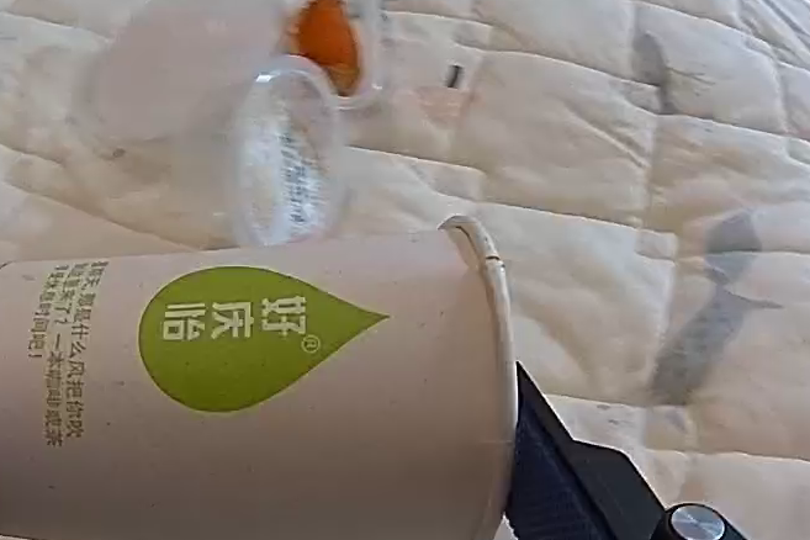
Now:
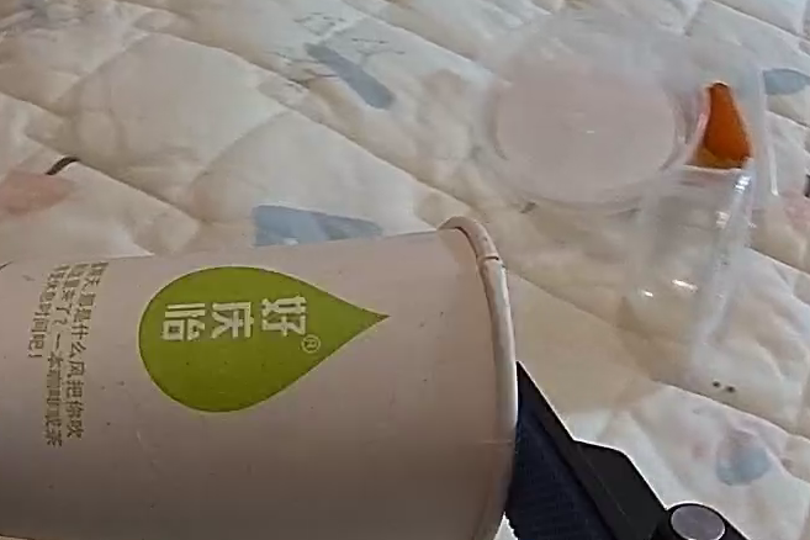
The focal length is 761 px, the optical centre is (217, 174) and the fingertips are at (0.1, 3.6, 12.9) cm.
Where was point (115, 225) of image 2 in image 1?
out of view
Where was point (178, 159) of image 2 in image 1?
out of view
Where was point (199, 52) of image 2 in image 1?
out of view
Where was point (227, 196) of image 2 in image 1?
out of view
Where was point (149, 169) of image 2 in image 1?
out of view
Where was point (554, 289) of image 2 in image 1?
[138, 225]
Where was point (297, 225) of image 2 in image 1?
out of view
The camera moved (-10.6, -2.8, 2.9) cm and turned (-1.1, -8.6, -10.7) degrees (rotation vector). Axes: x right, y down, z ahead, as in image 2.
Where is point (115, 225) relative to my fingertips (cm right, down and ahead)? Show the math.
In image 1: out of view, so can't triangulate
Depth ~ 25.4 cm
Right of the camera = (x - centre x) * depth / focal length = (115 - 217) * 25.4 / 761 = -3.4 cm
Down from the camera = (y - centre y) * depth / focal length = (225 - 174) * 25.4 / 761 = 1.7 cm
Offset = (right, down, depth) - fingertips = (-3.4, 1.7, 25.4) - (0.1, 3.6, 12.9) = (-3.5, -1.9, 12.5) cm
Is that point where the fingertips would close? no
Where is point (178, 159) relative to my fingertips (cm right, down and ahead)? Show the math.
In image 1: out of view, so can't triangulate
Depth ~ 26.9 cm
Right of the camera = (x - centre x) * depth / focal length = (178 - 217) * 26.9 / 761 = -1.4 cm
Down from the camera = (y - centre y) * depth / focal length = (159 - 174) * 26.9 / 761 = -0.5 cm
Offset = (right, down, depth) - fingertips = (-1.4, -0.5, 26.9) - (0.1, 3.6, 12.9) = (-1.5, -4.1, 14.0) cm
Is that point where the fingertips would close? no
